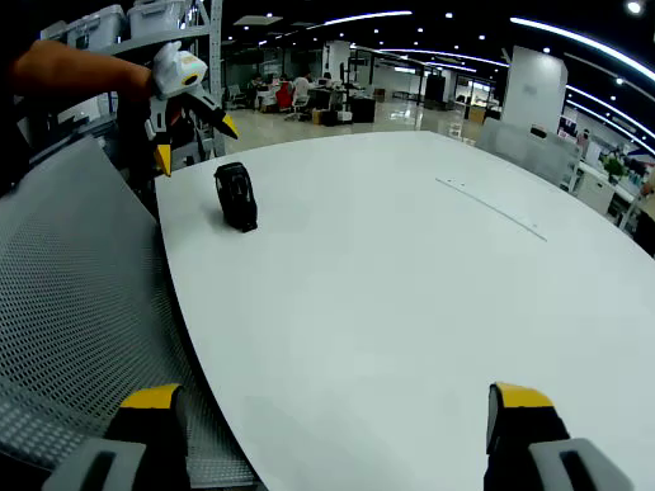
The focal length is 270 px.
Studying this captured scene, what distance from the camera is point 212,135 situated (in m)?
1.07

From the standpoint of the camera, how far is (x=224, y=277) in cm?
30.5

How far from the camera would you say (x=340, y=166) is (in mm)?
621

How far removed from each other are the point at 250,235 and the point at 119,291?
0.20 meters

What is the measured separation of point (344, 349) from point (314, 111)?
186.51 inches

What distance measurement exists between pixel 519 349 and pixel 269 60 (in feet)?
22.95

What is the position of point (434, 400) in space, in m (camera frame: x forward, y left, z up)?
(0.187, -0.090, -0.130)

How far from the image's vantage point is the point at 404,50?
5.00 m

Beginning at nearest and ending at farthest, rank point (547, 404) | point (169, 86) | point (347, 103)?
point (547, 404) < point (169, 86) < point (347, 103)

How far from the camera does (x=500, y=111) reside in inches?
163.01

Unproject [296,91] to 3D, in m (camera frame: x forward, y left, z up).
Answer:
(4.566, 0.622, 2.978)

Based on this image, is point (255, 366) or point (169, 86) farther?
point (169, 86)

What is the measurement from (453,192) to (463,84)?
20.269ft

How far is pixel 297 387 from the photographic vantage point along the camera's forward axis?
0.651 feet

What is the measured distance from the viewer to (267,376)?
20.5 cm

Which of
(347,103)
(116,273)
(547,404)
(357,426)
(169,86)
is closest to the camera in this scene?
(547,404)

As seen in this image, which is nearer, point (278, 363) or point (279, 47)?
point (278, 363)

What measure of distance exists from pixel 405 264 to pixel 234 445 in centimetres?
28.1

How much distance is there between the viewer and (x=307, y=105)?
4.55 m

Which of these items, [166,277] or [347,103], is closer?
[166,277]

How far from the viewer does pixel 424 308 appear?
273mm

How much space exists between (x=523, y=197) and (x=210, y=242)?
2.465 ft

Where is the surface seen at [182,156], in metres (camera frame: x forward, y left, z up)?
(1.052, 0.664, 0.413)
